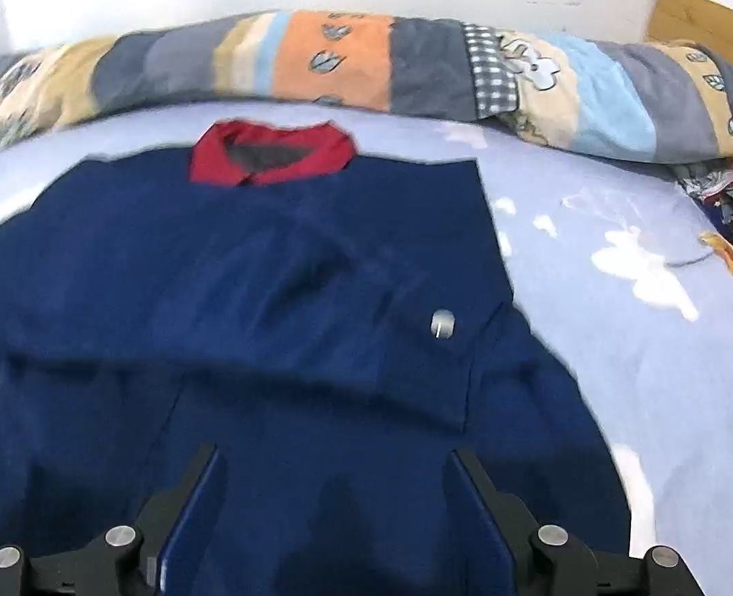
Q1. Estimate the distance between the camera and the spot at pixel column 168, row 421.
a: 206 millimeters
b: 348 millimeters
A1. a

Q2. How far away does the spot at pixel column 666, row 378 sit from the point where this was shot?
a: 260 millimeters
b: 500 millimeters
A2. a

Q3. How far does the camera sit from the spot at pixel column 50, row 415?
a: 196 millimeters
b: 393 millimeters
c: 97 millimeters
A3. a

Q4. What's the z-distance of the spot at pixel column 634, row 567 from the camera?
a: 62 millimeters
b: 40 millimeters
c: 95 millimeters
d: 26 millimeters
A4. a

